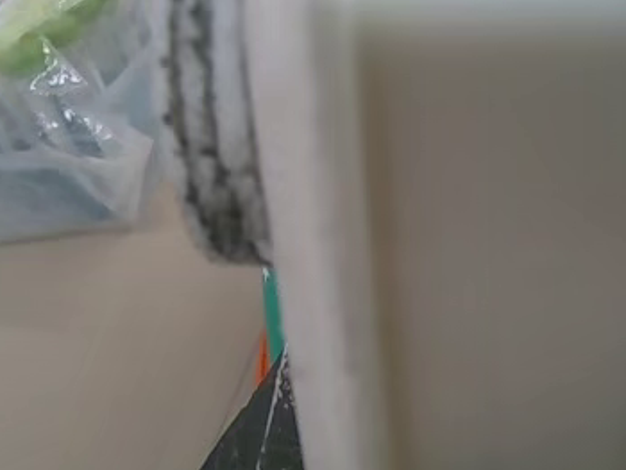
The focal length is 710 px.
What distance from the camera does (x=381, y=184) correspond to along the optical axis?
0.178 ft

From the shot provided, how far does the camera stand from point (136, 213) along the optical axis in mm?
509

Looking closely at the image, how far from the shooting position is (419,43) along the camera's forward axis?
51 millimetres

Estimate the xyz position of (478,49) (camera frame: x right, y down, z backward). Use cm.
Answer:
(1.2, -1.3, -5.0)

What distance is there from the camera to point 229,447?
0.231 ft

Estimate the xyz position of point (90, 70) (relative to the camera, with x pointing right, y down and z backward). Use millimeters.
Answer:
(-144, -107, -487)

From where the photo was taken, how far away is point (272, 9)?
5.3 centimetres

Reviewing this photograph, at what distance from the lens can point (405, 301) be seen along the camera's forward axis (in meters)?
0.06

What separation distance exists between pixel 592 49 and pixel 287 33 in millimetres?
22

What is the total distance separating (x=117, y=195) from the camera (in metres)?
0.50

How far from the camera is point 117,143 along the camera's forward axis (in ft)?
1.60

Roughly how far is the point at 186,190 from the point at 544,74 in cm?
3.1

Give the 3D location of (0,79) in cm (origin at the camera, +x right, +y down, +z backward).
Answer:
(-19.4, -9.7, -47.2)

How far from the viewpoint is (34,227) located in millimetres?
529
